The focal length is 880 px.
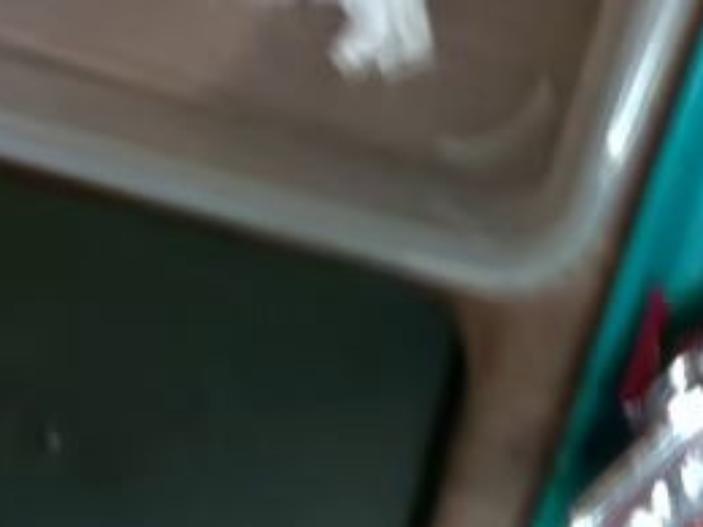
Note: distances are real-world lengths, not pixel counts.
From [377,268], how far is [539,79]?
0.076 m

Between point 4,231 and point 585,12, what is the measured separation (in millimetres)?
197

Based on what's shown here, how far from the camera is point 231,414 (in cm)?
29.6

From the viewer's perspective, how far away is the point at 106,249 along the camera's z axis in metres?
0.298

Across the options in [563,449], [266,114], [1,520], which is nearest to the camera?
[563,449]

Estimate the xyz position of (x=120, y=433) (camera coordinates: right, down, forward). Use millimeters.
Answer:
(-74, 56, 307)

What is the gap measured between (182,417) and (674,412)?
0.522 feet

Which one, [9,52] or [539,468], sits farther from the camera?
[9,52]

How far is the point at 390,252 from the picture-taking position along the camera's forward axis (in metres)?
0.178

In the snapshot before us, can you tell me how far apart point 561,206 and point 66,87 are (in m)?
0.186

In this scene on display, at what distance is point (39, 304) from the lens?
30.7cm

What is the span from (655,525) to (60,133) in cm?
17.9

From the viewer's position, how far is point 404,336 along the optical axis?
27.7cm

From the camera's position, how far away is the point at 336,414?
0.287 metres

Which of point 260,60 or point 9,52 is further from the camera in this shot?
point 9,52

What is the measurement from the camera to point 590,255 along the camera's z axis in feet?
0.853

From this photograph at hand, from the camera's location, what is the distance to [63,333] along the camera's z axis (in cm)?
30.7

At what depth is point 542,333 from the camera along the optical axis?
0.879 feet

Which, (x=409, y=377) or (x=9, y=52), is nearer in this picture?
(x=409, y=377)

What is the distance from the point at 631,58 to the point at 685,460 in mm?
121

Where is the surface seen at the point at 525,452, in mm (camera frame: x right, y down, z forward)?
(56, 60, 274)

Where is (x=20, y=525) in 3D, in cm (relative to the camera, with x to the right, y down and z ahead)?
(-11.0, 9.0, 32.2)

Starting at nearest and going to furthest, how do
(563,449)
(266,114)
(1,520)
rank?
(563,449) < (266,114) < (1,520)
